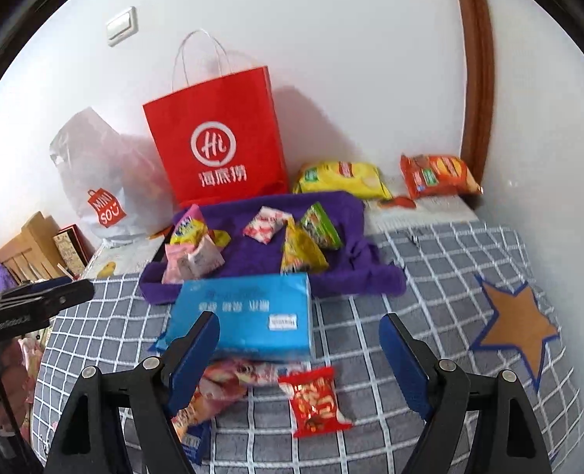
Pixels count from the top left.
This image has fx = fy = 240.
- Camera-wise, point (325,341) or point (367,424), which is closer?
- Point (367,424).
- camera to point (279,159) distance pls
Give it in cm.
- 40.4 centimetres.
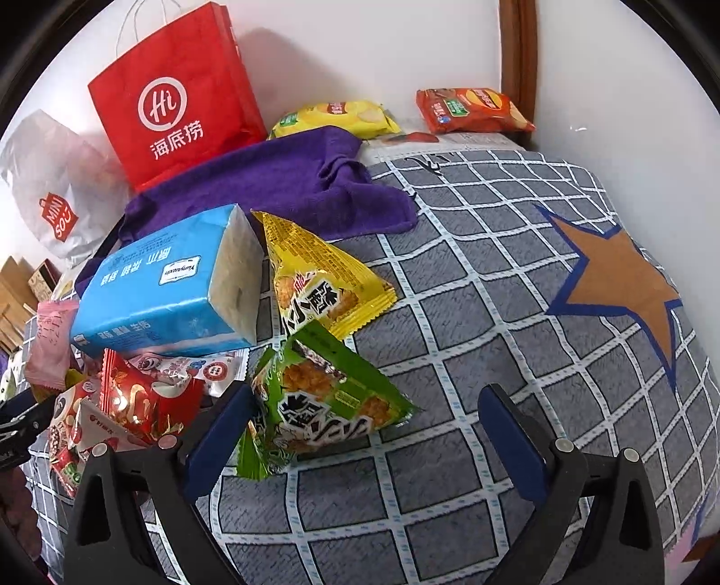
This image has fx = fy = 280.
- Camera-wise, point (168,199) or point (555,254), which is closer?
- Point (555,254).
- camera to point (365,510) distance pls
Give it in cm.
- 9.6 centimetres.
